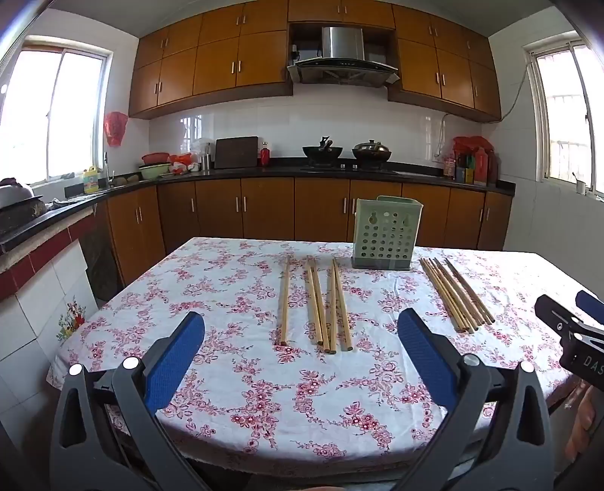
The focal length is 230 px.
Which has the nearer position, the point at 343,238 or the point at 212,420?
the point at 212,420

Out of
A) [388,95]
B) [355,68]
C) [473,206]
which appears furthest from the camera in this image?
[388,95]

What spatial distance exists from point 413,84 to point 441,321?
191.9 cm

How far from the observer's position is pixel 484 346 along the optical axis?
0.229m

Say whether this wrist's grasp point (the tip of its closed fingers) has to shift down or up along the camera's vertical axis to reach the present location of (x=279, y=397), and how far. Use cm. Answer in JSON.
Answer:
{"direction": "down", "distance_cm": 11.6}

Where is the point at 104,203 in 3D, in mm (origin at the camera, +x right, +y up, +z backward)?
(-1286, 277, -1093)

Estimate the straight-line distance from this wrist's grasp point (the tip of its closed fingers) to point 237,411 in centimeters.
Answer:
14.4

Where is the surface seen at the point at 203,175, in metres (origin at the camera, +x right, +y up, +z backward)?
(-0.738, 0.528, -1.591)

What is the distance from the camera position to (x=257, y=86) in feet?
5.050

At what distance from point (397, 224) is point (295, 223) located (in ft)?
4.123

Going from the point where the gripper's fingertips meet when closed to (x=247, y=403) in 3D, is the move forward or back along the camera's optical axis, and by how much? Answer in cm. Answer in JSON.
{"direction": "forward", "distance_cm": 5.4}

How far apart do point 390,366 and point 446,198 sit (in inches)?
66.38

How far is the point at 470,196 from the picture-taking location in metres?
1.466

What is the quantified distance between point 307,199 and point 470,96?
5.883 feet

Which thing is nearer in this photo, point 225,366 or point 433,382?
point 433,382

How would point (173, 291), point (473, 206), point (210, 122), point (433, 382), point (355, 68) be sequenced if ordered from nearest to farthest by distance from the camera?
1. point (433, 382)
2. point (173, 291)
3. point (355, 68)
4. point (473, 206)
5. point (210, 122)

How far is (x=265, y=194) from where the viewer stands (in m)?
1.597

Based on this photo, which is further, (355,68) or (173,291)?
(355,68)

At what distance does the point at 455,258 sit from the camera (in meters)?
0.525

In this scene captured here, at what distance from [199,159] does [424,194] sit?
201.3 centimetres

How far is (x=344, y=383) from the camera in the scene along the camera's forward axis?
0.697 feet

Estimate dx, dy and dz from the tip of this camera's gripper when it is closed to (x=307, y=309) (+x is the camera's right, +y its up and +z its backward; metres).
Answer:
(0.010, -0.061, -0.212)

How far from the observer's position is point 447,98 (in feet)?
4.544

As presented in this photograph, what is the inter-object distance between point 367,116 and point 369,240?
1892 mm

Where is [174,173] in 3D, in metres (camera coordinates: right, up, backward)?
(-1.209, 0.689, -1.921)

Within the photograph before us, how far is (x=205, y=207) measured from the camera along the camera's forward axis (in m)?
1.658

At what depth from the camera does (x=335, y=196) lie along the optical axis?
5.154 ft
